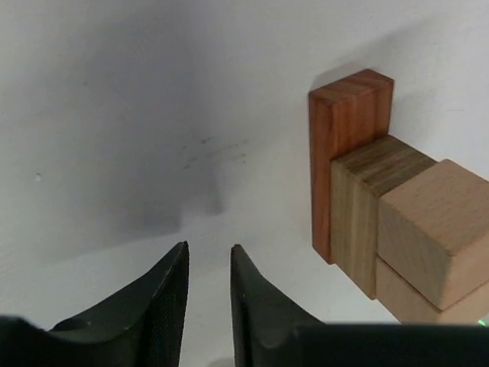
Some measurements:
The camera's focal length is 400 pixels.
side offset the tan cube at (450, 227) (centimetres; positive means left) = -7.1
